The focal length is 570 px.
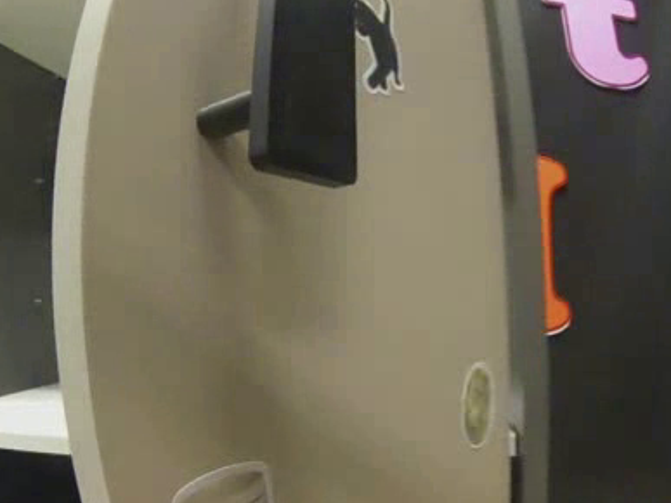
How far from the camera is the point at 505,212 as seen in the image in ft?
1.052

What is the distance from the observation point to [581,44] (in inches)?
33.07

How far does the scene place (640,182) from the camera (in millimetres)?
791

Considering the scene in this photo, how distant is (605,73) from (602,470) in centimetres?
75.0

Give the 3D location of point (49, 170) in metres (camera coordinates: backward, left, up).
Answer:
(-0.623, 0.357, 0.124)

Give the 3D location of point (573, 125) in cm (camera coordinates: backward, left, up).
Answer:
(-81.8, -37.3, 24.2)

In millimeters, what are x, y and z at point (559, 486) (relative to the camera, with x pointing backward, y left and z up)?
(-728, -340, -404)

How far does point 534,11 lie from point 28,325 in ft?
3.106

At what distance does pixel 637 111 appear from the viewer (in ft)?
2.664

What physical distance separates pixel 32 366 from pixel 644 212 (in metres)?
0.889

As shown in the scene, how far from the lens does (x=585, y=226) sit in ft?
2.589

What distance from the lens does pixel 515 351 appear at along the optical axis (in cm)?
31.2

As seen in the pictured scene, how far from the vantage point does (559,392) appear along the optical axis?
2.468 feet

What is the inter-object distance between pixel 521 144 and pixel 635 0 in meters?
0.846

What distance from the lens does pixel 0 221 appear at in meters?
0.525

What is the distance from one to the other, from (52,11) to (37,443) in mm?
461

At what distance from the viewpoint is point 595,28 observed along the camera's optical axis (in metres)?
0.844
